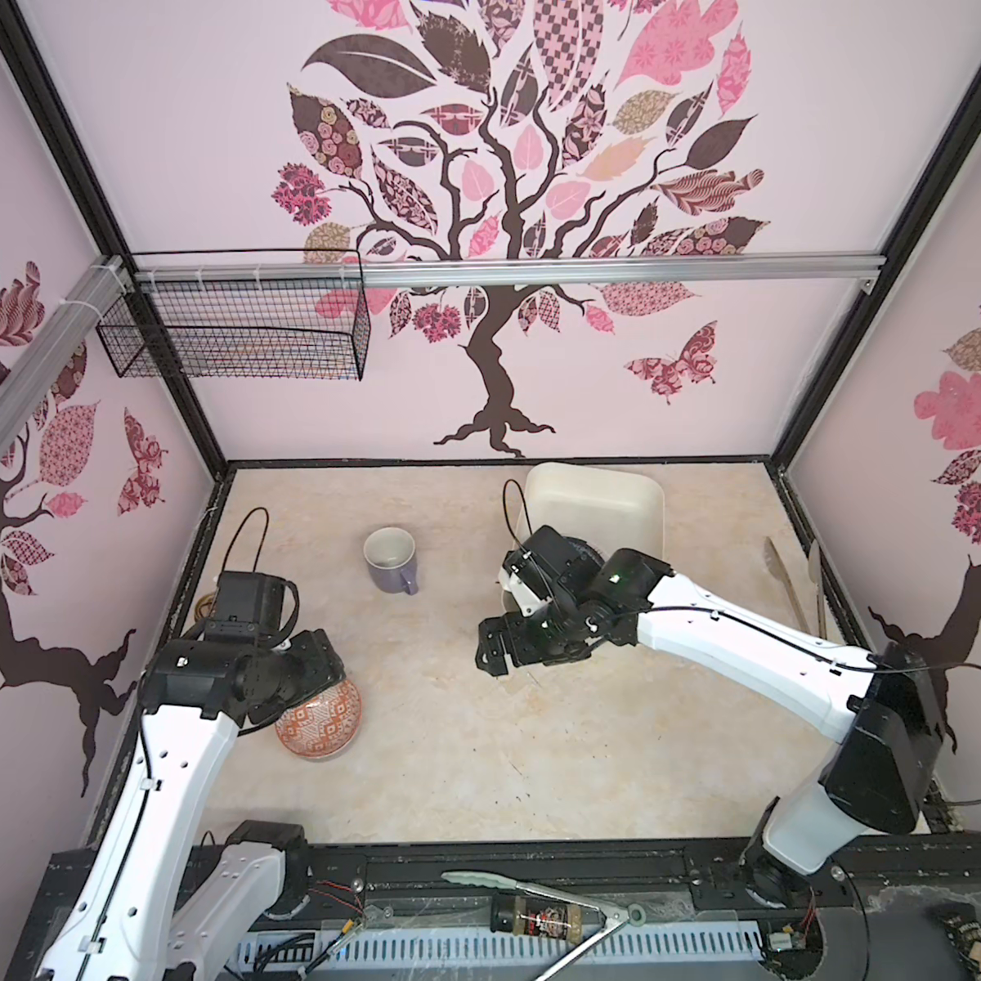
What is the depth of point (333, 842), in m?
0.797
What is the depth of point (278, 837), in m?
0.657
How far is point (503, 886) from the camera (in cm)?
74.9
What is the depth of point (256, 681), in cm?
52.5
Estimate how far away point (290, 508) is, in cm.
116.1
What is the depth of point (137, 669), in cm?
99.0
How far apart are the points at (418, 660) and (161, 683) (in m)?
0.517
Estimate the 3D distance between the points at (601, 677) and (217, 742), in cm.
62.3
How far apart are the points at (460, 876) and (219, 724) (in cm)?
43.4
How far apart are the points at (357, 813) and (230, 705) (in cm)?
42.0
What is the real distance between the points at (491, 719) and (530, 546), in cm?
39.6
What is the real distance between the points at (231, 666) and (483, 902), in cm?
49.0
